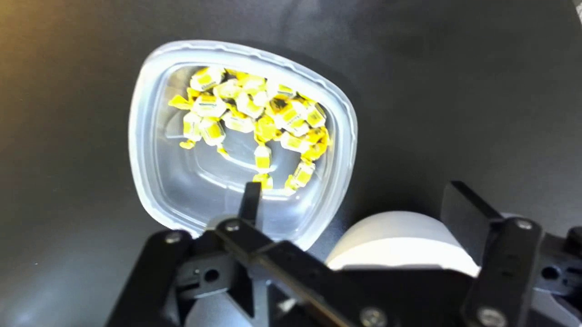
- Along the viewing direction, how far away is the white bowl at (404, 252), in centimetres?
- about 24.6 centimetres
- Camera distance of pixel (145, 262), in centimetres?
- about 9.5 centimetres
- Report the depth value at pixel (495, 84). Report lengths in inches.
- about 9.9 inches
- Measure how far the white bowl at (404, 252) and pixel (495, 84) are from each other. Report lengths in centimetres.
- about 14.5 centimetres
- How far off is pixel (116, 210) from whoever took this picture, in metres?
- about 0.370 metres
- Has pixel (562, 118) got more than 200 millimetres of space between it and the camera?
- yes
